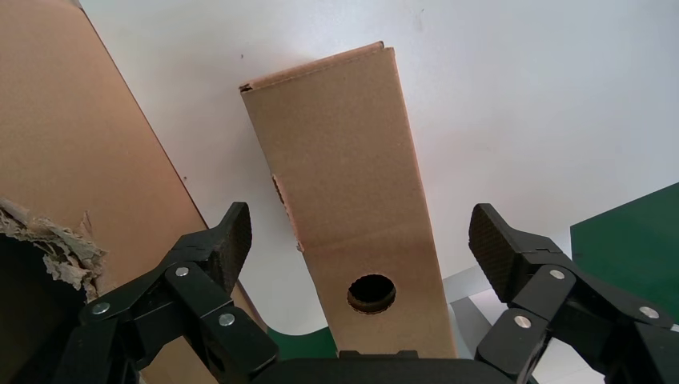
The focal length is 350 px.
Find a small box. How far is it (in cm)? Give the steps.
Pixel: (344, 167)
Edges: (295, 235), (424, 197)
Size in the image = sqrt((424 - 295)^2 + (235 - 197)^2) = 134 px
Physical size: about 5.1 cm
Depth = focal length * physical size / size in the image = 350 * 5.1 / 134 = 13.3 cm
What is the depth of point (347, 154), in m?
0.12
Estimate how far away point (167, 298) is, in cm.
10.3
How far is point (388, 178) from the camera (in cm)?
12.8
